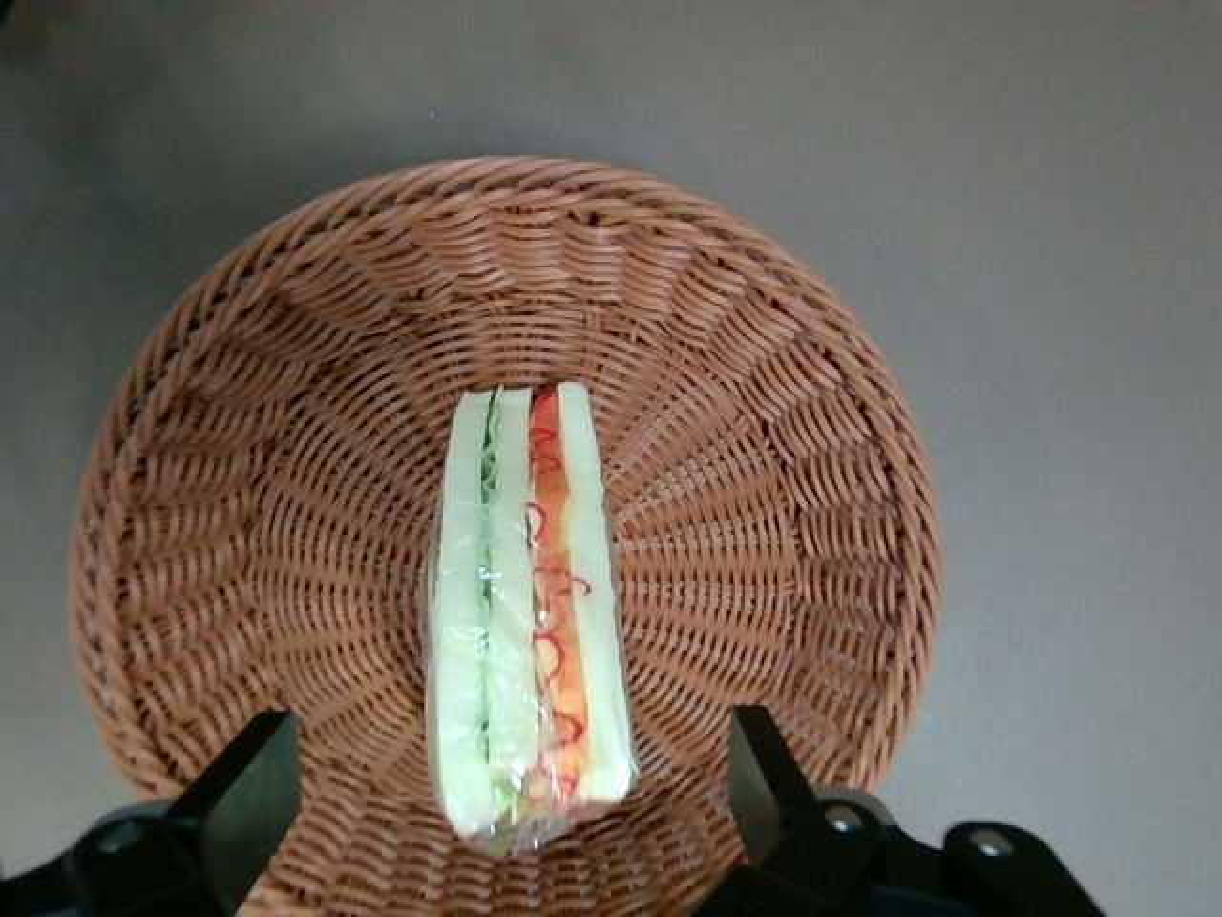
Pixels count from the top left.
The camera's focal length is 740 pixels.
Query: If you measured the plastic-wrapped triangular white-bread sandwich with a tape, what would you get along its longest side?
[1] 3.1 inches
[2] 5.7 inches
Result: 2
Query: What is the direct line distance between the round reddish-brown basket @ 260,491 and the plastic-wrapped triangular white-bread sandwich @ 531,755?
[1] 6.3 inches
[2] 4.3 inches
Result: 1
Query: What would you say the width of the plastic-wrapped triangular white-bread sandwich is?
[1] 2.1 inches
[2] 4.2 inches
[3] 8.2 inches
Result: 1
Query: What's the distance to the plastic-wrapped triangular white-bread sandwich from the camera position?
[1] 7.5 inches
[2] 3.6 inches
[3] 1.7 inches
Result: 1
